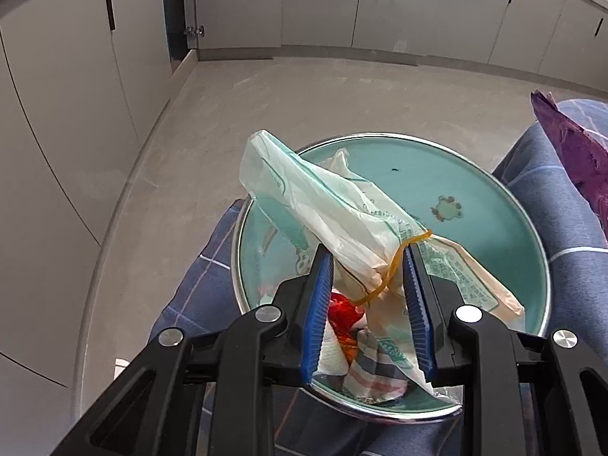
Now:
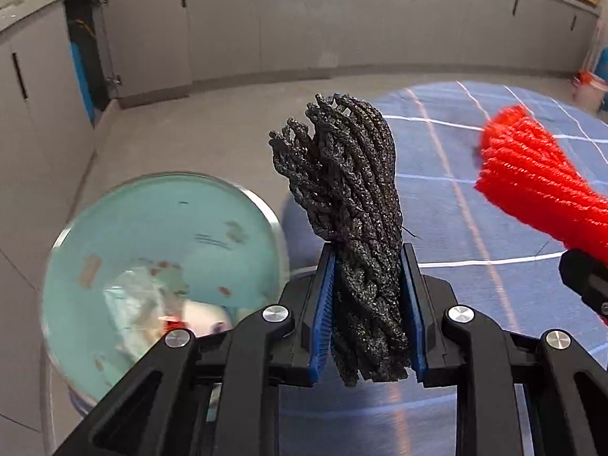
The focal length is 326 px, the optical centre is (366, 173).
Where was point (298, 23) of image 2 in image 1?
[396, 7]
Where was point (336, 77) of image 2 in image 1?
[423, 65]
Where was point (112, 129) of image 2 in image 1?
[189, 80]
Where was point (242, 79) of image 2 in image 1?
[330, 52]
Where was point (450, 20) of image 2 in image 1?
[538, 30]
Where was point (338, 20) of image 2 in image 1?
[435, 11]
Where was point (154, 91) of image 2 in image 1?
[237, 49]
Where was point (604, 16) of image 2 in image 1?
out of view
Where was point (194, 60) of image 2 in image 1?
[284, 24]
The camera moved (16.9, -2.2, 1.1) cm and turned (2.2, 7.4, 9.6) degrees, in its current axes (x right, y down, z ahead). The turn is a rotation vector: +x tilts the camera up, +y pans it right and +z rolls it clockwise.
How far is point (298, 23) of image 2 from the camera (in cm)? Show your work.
Match in image 1: (396, 7)
Lens distortion: too large to triangulate
Depth ≈ 154.2 cm
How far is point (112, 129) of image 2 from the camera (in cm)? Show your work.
Match in image 1: (189, 80)
Lens distortion: too large to triangulate
Depth ≈ 126.0 cm
